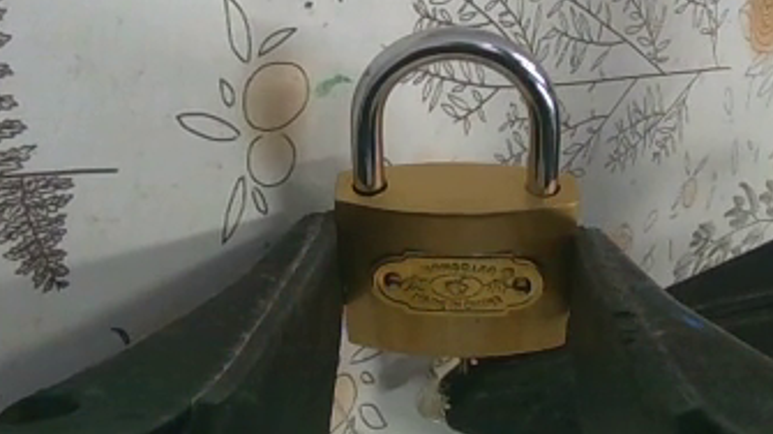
The brass padlock at (453, 250) is at a depth of 135 mm.
The brass padlock at (453, 250) has a width of 37 mm.
